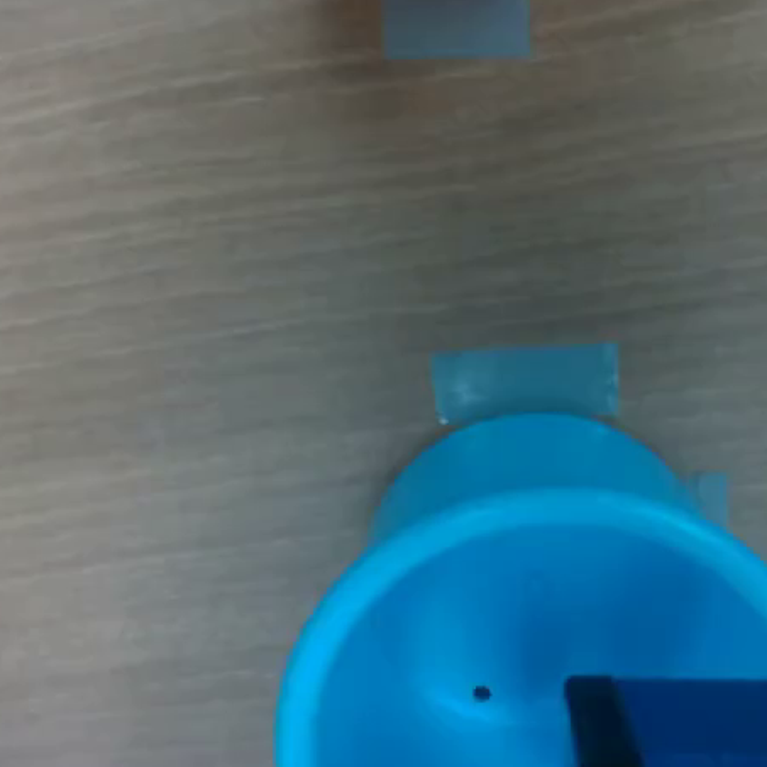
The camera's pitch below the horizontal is 73 degrees.
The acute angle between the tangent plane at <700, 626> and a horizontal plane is 78 degrees.
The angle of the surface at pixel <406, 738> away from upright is 7 degrees.
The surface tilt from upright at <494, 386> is 88 degrees.
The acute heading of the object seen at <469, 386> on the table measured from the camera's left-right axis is 6 degrees.
